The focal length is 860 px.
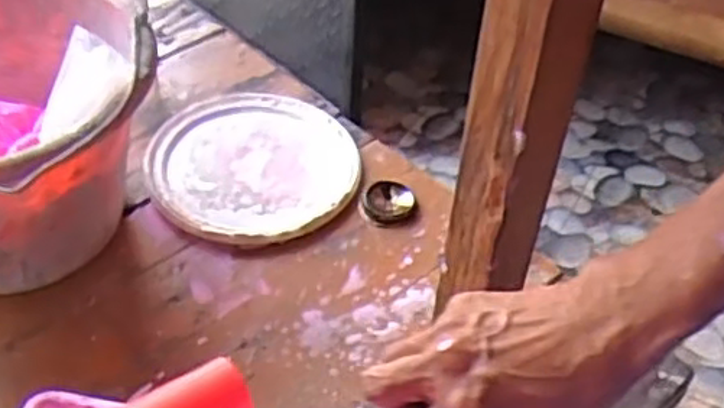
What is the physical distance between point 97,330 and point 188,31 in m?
0.384

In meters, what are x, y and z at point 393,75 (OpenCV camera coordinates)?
(0.081, -0.328, 2.225)

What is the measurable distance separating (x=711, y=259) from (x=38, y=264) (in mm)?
462

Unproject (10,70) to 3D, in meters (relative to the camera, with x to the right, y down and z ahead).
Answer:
(-0.301, -0.114, 0.734)

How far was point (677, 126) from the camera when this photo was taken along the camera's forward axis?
2086mm

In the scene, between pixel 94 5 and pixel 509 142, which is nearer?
pixel 509 142

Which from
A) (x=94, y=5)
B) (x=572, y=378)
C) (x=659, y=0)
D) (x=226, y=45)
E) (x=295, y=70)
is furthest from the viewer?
(x=295, y=70)

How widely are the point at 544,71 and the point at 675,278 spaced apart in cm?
11.8

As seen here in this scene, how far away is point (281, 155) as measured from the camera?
2.538 ft

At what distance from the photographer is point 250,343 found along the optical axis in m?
0.632

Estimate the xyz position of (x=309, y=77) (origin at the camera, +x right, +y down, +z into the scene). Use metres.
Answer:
(-0.126, -0.305, 2.088)

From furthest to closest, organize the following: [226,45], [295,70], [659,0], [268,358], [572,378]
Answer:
1. [295,70]
2. [659,0]
3. [226,45]
4. [268,358]
5. [572,378]

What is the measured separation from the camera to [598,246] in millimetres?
1798

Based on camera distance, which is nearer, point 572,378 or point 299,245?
point 572,378

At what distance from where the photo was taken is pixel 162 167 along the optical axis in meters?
0.751

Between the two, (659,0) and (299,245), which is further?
(659,0)

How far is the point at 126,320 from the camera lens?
0.649 metres

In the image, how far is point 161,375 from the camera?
61.1cm

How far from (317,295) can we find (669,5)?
1388 mm

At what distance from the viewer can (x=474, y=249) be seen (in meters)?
0.517

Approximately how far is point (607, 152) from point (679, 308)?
169.7 centimetres

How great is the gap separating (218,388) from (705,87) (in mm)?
2083

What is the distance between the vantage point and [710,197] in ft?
1.275
